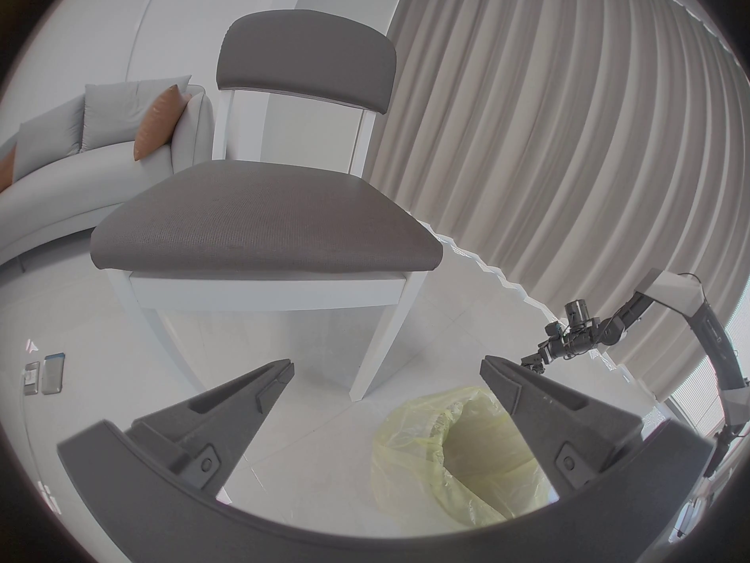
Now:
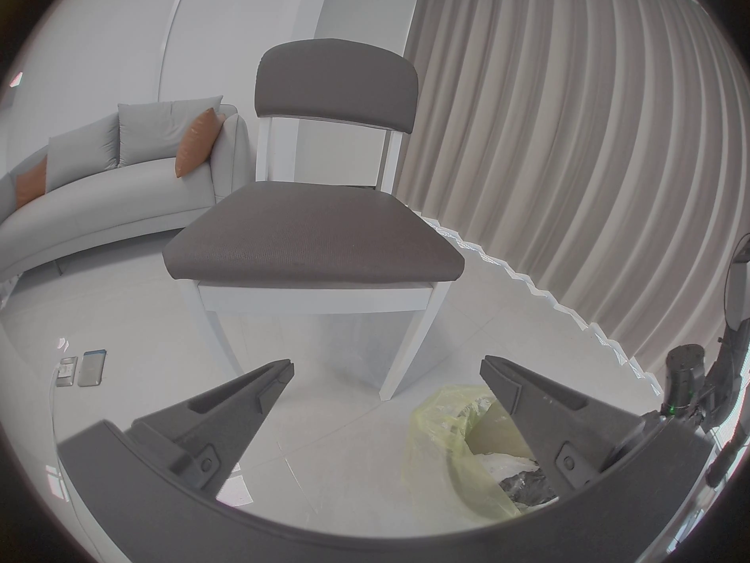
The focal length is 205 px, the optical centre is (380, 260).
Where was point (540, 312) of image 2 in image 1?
[511, 305]
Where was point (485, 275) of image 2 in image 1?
[456, 267]
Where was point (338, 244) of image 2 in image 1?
[292, 224]
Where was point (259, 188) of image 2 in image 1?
[213, 166]
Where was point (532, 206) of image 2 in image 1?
[504, 200]
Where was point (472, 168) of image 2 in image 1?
[446, 160]
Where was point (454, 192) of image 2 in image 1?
[427, 184]
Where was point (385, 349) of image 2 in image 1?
[355, 345]
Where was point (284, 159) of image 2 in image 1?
[249, 142]
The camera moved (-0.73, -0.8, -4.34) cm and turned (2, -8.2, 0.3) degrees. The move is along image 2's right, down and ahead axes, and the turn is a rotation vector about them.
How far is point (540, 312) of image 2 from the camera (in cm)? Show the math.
Match in image 1: (511, 305)
Lens distortion: too large to triangulate
Depth by eye ≈ 94.5 cm
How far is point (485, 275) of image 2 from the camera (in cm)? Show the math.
Match in image 1: (456, 267)
Lens distortion: too large to triangulate
Depth by eye ≈ 118.3 cm
